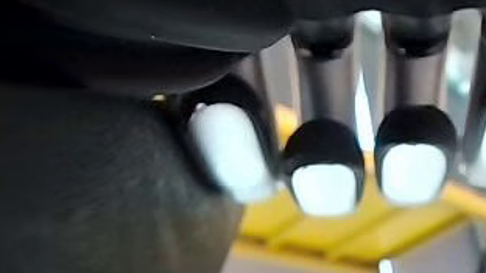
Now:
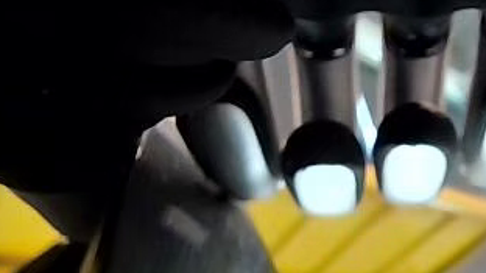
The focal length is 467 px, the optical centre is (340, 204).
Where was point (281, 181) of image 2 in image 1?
on the gripper
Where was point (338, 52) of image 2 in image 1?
on the gripper
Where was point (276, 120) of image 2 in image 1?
on the gripper
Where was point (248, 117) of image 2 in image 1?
on the gripper
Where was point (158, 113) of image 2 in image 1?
on the gripper
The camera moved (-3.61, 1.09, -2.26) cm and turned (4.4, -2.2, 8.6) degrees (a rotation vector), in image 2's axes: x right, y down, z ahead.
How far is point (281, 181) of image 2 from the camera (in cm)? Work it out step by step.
Match in image 1: it moves with the camera, so can't triangulate
Depth ≈ 11.7 cm
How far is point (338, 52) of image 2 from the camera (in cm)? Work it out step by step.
Match in image 1: it moves with the camera, so can't triangulate
Depth ≈ 10.5 cm
